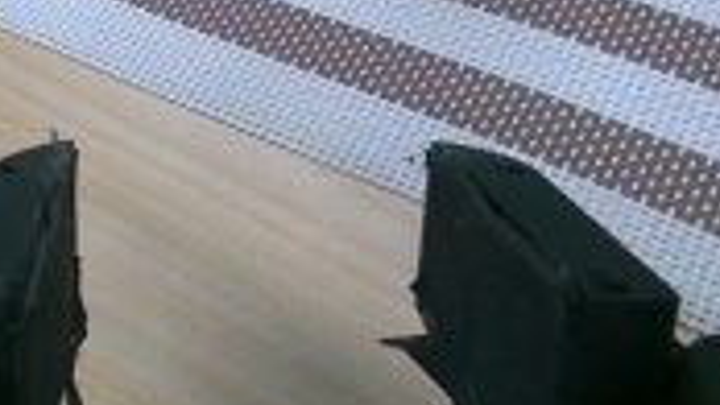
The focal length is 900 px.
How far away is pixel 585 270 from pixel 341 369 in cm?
6.1

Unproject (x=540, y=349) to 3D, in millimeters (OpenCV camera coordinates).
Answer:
(14, 12, 78)

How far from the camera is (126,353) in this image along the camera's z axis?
0.132 m

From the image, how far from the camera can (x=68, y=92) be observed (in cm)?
15.2

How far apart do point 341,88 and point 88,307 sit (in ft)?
0.179

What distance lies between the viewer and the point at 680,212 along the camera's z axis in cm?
14.1

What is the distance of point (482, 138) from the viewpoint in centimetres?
14.7

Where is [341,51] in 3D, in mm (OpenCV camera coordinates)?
(-4, -26, 154)

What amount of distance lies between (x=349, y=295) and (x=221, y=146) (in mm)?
33

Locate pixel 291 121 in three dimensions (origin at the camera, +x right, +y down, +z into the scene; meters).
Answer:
(-0.012, -0.013, 0.149)

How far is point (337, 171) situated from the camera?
0.145 metres

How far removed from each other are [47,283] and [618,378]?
0.154 ft

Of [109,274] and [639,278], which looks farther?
[109,274]

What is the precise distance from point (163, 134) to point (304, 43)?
0.095 feet

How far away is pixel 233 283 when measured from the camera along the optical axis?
0.450 feet

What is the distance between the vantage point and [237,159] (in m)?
0.146

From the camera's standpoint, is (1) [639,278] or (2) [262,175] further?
(2) [262,175]

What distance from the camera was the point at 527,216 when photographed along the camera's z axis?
0.086 metres

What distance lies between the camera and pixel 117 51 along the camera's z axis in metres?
0.155

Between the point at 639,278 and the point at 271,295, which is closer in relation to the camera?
the point at 639,278
